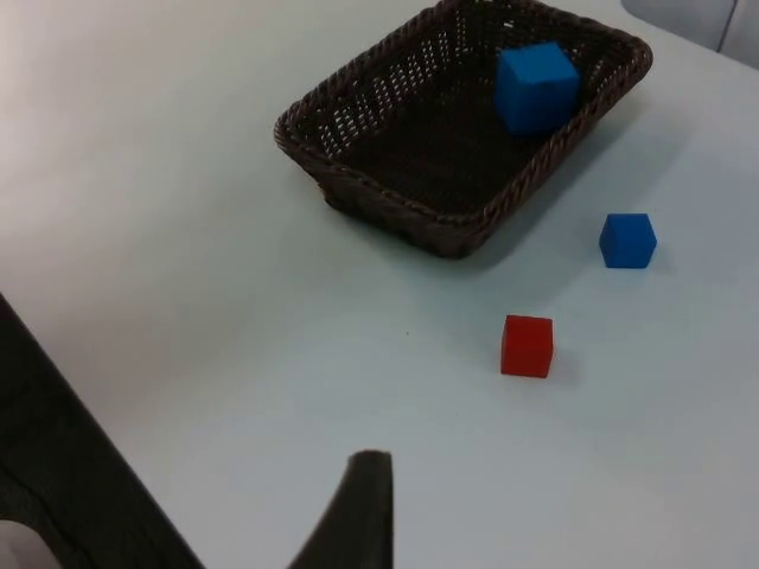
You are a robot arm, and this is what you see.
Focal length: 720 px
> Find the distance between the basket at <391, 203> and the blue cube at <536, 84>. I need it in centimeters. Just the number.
18.4
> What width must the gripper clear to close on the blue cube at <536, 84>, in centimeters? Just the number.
7.0
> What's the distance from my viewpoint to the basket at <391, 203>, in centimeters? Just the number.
48.4
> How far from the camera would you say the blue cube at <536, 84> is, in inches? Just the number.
22.7
